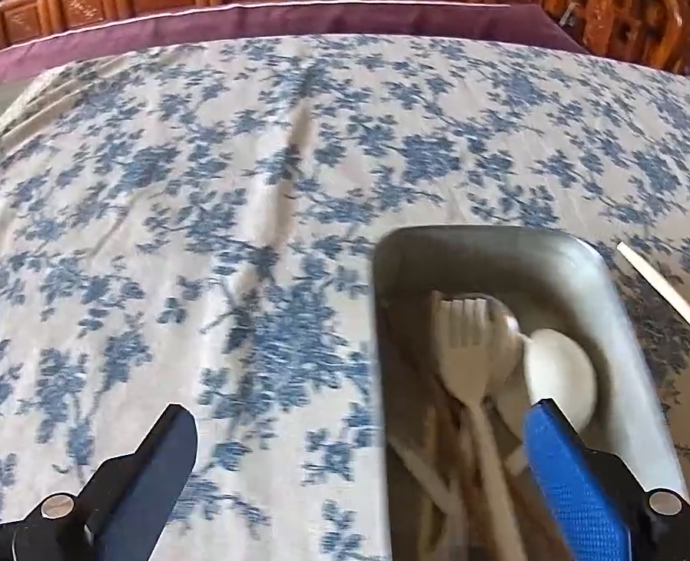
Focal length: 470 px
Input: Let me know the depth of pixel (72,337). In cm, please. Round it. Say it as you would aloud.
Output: twenty-five centimetres
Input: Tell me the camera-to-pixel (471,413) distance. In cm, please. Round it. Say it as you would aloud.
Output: twenty-one centimetres
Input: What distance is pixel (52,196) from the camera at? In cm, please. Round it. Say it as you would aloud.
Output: thirty-four centimetres
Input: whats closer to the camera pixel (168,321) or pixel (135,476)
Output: pixel (135,476)
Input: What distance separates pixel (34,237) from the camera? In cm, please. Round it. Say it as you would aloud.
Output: thirty-one centimetres
